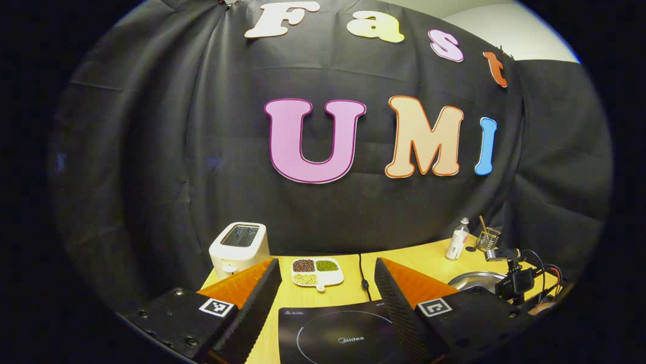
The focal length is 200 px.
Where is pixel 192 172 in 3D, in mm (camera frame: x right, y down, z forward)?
(-447, -31, 547)

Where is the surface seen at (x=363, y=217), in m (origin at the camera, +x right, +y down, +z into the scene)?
(0.140, 0.141, 0.644)

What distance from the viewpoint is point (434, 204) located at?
65.9 cm

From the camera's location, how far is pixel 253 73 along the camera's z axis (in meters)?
0.511

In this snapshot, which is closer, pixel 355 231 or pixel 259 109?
pixel 259 109

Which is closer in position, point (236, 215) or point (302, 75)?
point (302, 75)

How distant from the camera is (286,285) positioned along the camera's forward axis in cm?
46.1

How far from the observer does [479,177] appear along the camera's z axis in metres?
0.644

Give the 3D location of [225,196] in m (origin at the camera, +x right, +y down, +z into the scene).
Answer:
(-0.334, 0.057, 0.594)

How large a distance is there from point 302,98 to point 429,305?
60.7 cm

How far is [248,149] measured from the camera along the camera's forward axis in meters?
0.568

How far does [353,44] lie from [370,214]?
2.260 ft

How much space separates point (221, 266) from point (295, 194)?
0.339 metres

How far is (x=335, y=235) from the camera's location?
2.146ft

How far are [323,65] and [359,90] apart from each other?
152mm

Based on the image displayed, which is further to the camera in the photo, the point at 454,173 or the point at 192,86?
the point at 454,173

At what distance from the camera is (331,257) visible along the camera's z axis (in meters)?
0.625

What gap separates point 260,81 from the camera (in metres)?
0.519

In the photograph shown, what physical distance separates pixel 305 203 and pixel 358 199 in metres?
0.176

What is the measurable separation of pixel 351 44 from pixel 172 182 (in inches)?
31.80

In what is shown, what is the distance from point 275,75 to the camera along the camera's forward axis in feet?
1.696
